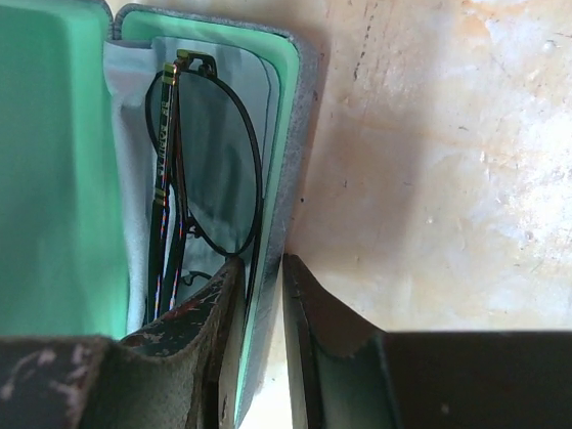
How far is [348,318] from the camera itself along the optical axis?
0.287 ft

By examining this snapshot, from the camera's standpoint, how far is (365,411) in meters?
0.049

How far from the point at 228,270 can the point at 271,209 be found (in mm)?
26

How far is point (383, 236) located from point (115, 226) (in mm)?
103

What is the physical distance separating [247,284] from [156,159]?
0.057 metres

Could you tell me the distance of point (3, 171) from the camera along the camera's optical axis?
11.3 cm

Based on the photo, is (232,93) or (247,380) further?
(247,380)

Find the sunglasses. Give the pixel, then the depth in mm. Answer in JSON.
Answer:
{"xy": [209, 168], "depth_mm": 142}

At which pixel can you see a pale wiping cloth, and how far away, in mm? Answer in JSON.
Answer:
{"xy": [127, 183], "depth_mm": 144}

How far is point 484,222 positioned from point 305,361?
0.242 feet

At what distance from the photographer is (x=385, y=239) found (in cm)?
13.6

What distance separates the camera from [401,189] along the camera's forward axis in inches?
5.04

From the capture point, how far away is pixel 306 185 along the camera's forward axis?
0.139m

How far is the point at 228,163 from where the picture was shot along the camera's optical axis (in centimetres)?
14.0

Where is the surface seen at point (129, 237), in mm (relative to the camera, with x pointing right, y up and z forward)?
(-60, -9, 153)

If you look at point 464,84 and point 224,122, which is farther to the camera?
point 224,122

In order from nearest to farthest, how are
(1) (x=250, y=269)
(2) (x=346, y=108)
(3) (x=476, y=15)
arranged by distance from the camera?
(3) (x=476, y=15)
(2) (x=346, y=108)
(1) (x=250, y=269)

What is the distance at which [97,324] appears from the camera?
167mm

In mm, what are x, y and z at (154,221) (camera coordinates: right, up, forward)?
(-49, -3, 147)
